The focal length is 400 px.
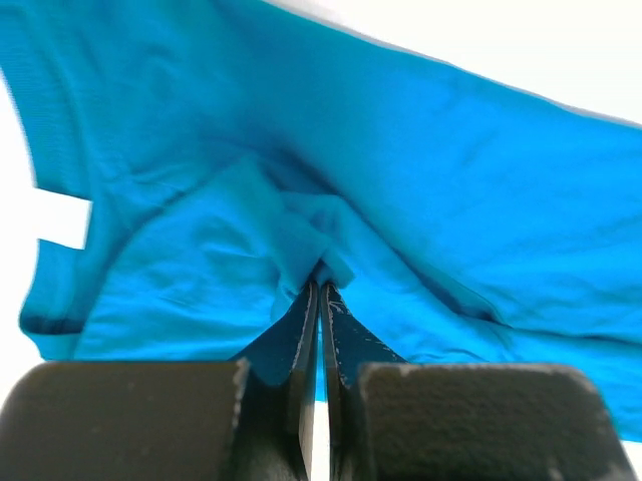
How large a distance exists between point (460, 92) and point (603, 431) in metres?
0.135

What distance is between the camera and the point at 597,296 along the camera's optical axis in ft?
0.641

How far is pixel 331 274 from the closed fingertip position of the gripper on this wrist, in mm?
30

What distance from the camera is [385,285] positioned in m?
0.186

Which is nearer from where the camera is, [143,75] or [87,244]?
[143,75]

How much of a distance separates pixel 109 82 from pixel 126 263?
0.078m

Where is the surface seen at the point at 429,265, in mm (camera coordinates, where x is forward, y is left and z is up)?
(185, -50, -9)

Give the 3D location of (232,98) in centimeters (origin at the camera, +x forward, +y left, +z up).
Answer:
(14.6, 3.4, 5.5)

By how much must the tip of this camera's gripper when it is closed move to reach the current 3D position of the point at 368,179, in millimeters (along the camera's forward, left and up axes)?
(14, -20, 45)

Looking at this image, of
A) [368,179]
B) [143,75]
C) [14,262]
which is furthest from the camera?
[14,262]

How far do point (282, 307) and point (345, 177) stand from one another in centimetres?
7.3

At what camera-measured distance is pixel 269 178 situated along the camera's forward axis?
0.538 ft

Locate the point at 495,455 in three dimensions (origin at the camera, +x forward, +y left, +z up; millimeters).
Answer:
(29, -13, -16)

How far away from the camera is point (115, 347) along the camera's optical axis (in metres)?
0.206

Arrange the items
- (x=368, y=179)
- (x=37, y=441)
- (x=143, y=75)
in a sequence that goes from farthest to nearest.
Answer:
1. (x=368, y=179)
2. (x=143, y=75)
3. (x=37, y=441)

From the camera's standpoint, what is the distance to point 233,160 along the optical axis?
159mm

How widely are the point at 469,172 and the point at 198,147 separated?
11.1 cm

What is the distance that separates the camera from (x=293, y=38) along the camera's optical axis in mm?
134

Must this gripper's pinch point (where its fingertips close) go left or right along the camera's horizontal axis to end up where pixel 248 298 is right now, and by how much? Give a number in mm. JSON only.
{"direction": "left", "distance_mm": 35}

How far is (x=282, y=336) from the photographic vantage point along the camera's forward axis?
0.304ft

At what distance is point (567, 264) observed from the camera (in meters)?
0.185

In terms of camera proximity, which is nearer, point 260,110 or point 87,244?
point 260,110

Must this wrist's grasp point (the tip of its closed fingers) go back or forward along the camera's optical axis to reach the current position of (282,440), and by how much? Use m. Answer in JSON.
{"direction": "back", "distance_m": 0.093}

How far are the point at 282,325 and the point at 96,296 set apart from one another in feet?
0.462

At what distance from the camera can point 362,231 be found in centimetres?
17.4

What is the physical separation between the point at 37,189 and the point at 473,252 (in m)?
0.195
